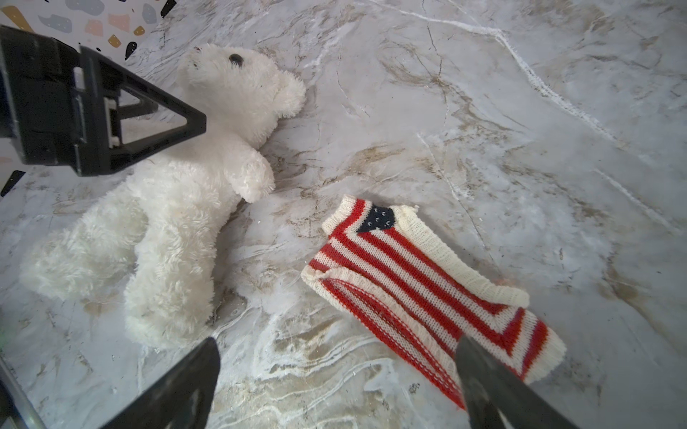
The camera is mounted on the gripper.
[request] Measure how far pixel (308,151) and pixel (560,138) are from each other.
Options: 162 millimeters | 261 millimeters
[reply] 261 millimeters
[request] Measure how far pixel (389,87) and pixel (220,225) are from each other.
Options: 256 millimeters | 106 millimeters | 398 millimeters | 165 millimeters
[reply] 256 millimeters
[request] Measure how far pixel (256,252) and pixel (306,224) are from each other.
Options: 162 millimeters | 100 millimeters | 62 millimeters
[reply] 62 millimeters
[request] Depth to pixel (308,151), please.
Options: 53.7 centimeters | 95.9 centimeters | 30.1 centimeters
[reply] 30.1 centimeters
